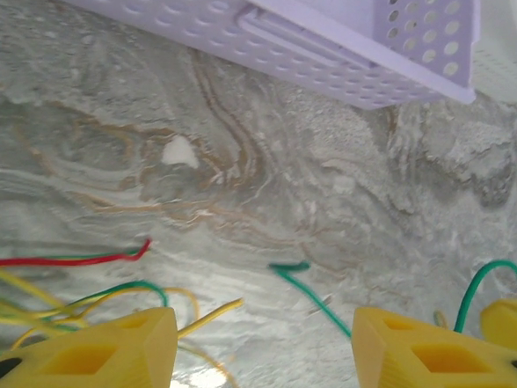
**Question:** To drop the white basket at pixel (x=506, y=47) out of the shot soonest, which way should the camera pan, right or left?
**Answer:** left

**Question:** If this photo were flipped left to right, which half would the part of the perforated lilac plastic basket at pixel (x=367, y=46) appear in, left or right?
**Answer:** left

